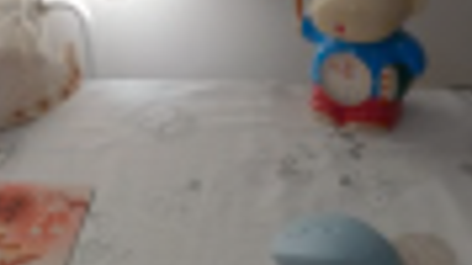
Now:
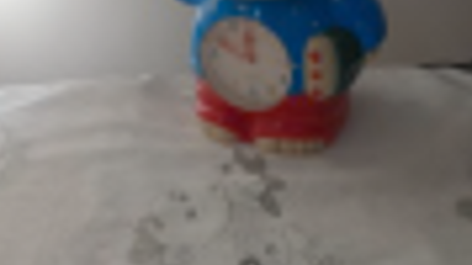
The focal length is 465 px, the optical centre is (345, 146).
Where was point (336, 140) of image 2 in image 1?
[394, 126]
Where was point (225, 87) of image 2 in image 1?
[331, 91]
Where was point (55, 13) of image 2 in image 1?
[182, 31]
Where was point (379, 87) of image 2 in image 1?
[421, 99]
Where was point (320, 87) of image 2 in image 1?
[387, 94]
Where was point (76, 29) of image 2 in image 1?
[199, 44]
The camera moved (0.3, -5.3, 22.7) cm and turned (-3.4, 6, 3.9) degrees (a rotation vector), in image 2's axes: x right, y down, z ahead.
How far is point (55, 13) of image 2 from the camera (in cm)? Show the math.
Match in image 1: (182, 31)
Lens distortion: too large to triangulate
Depth by eye: about 53.9 cm
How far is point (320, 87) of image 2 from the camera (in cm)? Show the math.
Match in image 1: (387, 94)
Lens distortion: small
Corrected for the turn = (387, 94) rotated by (3.4, -6, -3.9) degrees = (334, 65)
Parallax in y = 65 - 87 = -22 px
Pixels from centre = 65 - 146 = -81 px
Depth = (focal length * move down - pixels from centre * move ahead) / parallax = (465 * (-5.3) - (-81) * 22.7) / (-22) = (-2464.5 - (-1838.7)) / (-22) = -625.8 / (-22) = 28.4 cm
